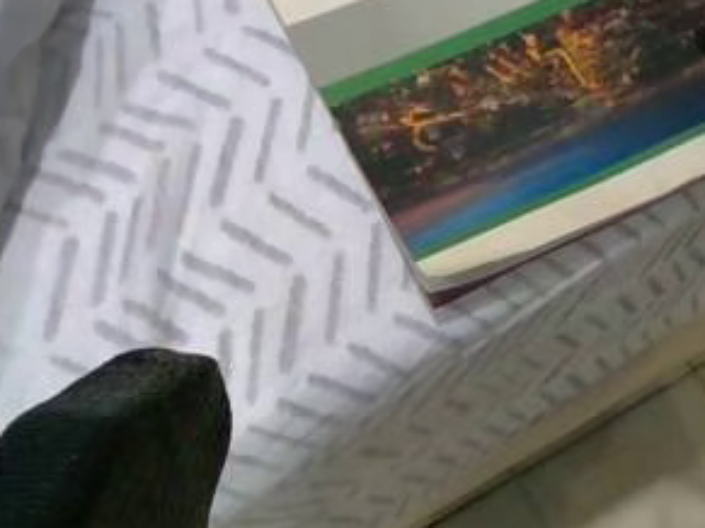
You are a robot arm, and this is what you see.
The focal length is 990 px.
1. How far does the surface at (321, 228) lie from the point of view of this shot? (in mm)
~379 millimetres.
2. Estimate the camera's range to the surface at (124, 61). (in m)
~0.404 metres.
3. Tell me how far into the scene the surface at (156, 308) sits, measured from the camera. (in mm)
~371 millimetres.
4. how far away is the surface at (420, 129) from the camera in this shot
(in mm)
~388 millimetres.
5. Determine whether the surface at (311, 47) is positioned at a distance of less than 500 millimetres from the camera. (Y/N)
Y.
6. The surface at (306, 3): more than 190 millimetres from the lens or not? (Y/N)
Y.
